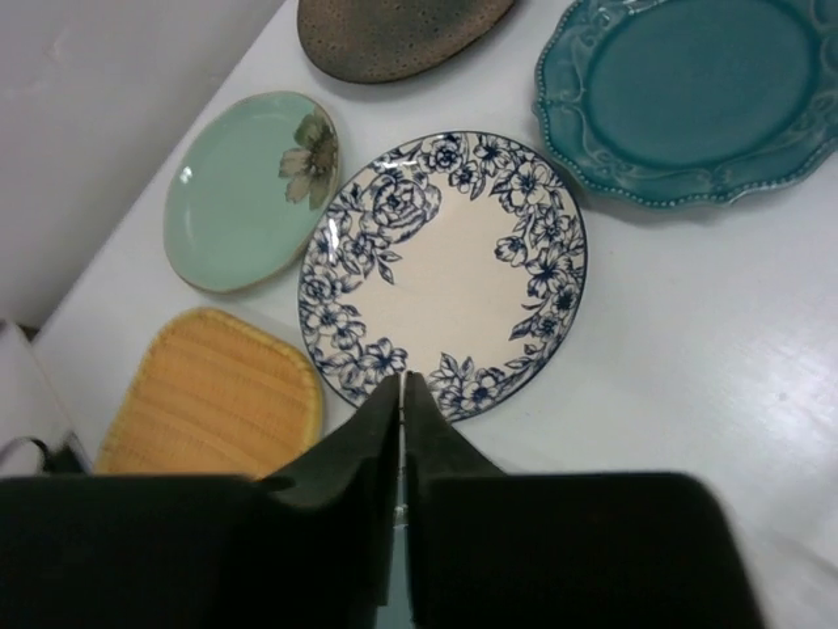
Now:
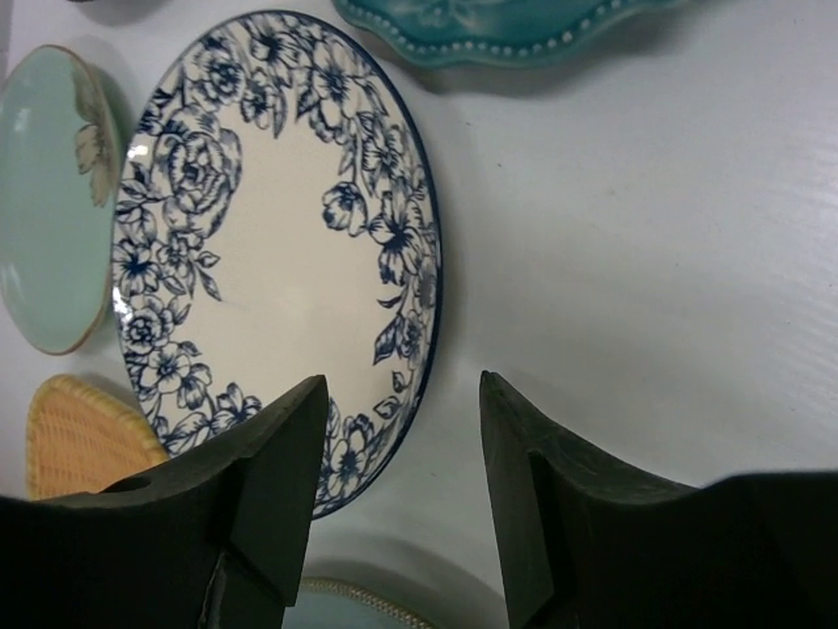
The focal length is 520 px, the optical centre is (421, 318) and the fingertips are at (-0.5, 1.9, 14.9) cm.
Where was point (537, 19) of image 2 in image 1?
[658, 191]
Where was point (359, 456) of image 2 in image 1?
[490, 389]
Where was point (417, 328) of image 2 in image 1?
[552, 321]
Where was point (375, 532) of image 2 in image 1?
[490, 437]
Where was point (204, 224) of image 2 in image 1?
[394, 235]
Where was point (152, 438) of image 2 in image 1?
[306, 361]
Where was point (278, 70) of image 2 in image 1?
[487, 165]
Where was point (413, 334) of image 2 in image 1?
[547, 324]
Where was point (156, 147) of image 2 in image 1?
[375, 180]
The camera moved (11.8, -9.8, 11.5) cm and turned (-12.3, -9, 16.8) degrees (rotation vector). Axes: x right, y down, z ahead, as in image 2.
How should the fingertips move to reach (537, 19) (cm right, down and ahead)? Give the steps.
In image 1: (658, 191)
Lens distortion: small
With the camera's turn undone = (658, 191) rotated by (12.3, 9, -16.8) degrees = (719, -45)
Shift in x = 719 − 537 = 182 px
Pixels from centre = 719 − 421 = 298 px
Depth = (focal length × move right − pixels from centre × move ahead) ÷ shift = (520 × 11.8 − 298 × 11.5) ÷ 182 = (6136 − 3427) ÷ 182 = 2709 ÷ 182 = 14.9 cm
Right of the camera ≈ 3.4 cm
Down from the camera ≈ -8.7 cm
Offset = (right, down, depth) − fingertips = (3.4, -8.7, 14.9) − (-0.5, 1.9, 14.9) = (3.9, -10.6, 0.0) cm
Between the fingers? no
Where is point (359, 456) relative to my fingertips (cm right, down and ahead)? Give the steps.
In image 1: (490, 389)
Lens distortion: small
With the camera's turn undone = (490, 389) rotated by (12.3, 9, -16.8) degrees = (576, 243)
Shift in x = 576 − 359 = 217 px
Pixels from centre = 576 − 421 = 155 px
Depth = (focal length × move right − pixels from centre × move ahead) ÷ shift = (520 × 11.8 − 155 × 11.5) ÷ 217 = (6136 − 1782.5) ÷ 217 = 4353.5 ÷ 217 = 20.1 cm
Right of the camera = (x − centre x) × depth ÷ focal length = (359 − 421) × 20.1 ÷ 520 = -2.4 cm
Down from the camera = (y − centre y) × depth ÷ focal length = (456 − 318) × 20.1 ÷ 520 = 5.3 cm
Offset = (right, down, depth) − fingertips = (-2.4, 5.3, 20.1) − (-0.5, 1.9, 14.9) = (-1.9, 3.4, 5.2) cm
Between the fingers? no
